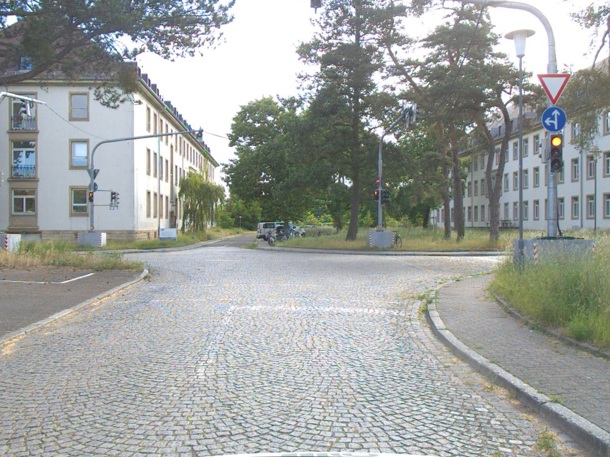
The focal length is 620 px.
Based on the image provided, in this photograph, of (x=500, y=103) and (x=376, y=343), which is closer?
(x=376, y=343)

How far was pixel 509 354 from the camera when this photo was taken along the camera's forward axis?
283 inches

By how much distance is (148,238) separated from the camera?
52.6m

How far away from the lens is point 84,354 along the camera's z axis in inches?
293

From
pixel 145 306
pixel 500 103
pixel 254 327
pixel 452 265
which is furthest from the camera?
pixel 500 103

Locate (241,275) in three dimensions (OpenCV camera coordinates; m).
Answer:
(-1.93, 1.35, 18.68)

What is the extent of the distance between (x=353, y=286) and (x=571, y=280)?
719cm

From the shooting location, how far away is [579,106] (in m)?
17.6

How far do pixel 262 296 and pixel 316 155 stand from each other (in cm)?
2845

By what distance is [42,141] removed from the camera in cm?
4677

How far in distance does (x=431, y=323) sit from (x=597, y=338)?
316 cm

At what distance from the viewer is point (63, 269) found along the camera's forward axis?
63.1ft

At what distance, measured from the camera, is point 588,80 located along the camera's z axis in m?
17.8

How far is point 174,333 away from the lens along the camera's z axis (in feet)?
28.7

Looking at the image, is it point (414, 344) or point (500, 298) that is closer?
point (414, 344)

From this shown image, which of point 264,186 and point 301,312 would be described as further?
point 264,186

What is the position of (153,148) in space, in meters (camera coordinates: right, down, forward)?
(-13.47, -6.77, 54.52)

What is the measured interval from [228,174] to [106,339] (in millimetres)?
50185

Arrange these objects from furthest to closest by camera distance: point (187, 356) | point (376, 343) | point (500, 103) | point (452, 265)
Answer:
point (500, 103)
point (452, 265)
point (376, 343)
point (187, 356)

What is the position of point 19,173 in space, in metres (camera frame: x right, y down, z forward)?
(-22.78, -4.17, 48.84)

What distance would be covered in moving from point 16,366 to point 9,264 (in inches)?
551

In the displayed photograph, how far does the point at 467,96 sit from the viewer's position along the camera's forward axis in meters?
33.1

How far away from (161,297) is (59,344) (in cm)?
503
